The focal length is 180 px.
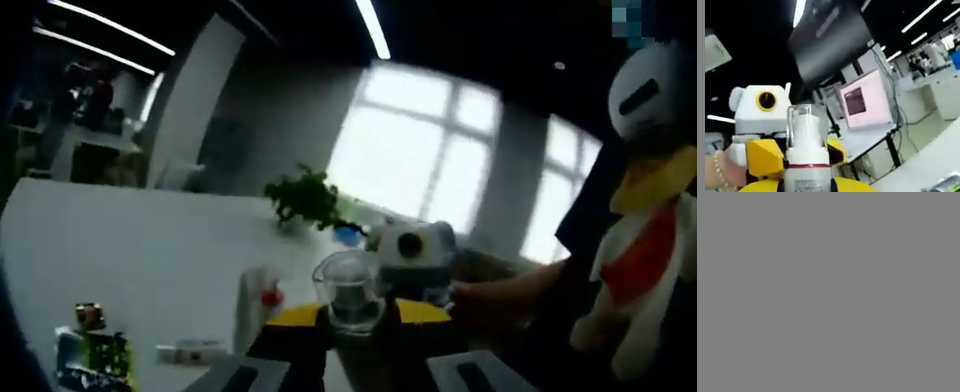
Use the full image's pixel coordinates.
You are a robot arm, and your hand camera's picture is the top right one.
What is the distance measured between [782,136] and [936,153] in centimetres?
58.3

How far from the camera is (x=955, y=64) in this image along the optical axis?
2.31 meters

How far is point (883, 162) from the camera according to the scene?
203.7cm

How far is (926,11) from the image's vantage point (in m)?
4.47

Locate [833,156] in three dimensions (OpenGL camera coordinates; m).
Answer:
(0.001, -0.043, -0.127)

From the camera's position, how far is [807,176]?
0.10 meters

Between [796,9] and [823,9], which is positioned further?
[796,9]

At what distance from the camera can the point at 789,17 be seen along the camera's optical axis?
8.903 feet

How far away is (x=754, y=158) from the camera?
0.372 feet

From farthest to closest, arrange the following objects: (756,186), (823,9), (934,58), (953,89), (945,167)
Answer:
(934,58), (953,89), (823,9), (945,167), (756,186)

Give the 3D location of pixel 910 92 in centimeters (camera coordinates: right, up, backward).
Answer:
(161.1, 8.4, -354.6)

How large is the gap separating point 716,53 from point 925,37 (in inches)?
211.98

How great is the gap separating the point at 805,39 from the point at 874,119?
526mm

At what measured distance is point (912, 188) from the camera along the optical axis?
44.2 cm

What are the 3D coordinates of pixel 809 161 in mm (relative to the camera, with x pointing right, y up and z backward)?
(-13, -37, -98)

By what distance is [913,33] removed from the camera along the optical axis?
198.45 inches

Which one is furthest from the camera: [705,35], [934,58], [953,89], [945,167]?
[934,58]

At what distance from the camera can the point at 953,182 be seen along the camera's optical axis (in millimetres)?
351

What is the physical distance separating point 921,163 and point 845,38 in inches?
20.80

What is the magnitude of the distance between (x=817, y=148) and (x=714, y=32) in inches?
104.17

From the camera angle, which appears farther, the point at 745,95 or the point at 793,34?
the point at 793,34

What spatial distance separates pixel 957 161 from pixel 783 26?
10.007 feet

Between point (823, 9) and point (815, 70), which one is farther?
point (815, 70)
